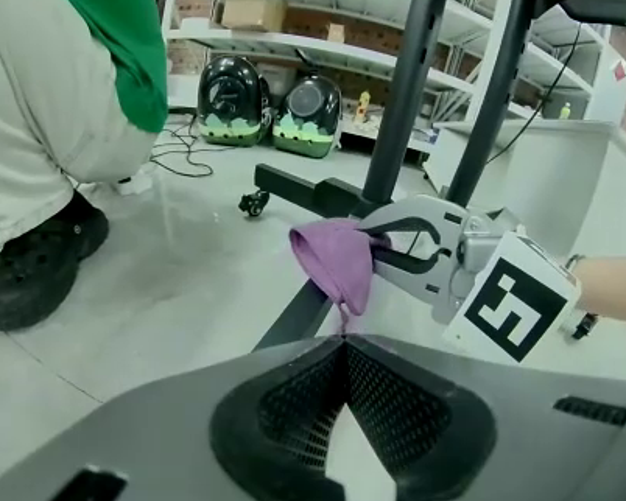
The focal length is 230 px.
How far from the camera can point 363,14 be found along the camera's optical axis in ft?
3.890

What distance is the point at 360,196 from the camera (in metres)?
0.376

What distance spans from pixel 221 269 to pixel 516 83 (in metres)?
0.611

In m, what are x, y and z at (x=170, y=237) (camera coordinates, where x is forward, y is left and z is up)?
(0.433, 0.280, 0.021)

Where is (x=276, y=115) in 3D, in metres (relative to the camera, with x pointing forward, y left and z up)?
(1.039, 0.191, 0.652)

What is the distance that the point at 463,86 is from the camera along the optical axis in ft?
3.190

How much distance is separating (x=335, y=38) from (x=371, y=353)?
1.590 metres

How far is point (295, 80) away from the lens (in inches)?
43.82

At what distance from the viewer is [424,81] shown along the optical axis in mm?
255

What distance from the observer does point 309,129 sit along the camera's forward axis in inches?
38.88

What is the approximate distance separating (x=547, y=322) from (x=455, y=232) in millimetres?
96

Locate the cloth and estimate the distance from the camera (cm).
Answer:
(337,263), 21.0 cm

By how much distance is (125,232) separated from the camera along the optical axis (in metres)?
0.414

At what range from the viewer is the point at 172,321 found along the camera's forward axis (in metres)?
0.292

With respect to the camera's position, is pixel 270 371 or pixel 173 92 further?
pixel 173 92

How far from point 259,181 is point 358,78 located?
1.582 m

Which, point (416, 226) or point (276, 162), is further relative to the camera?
point (276, 162)

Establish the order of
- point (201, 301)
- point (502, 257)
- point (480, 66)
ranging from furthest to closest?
point (480, 66)
point (201, 301)
point (502, 257)
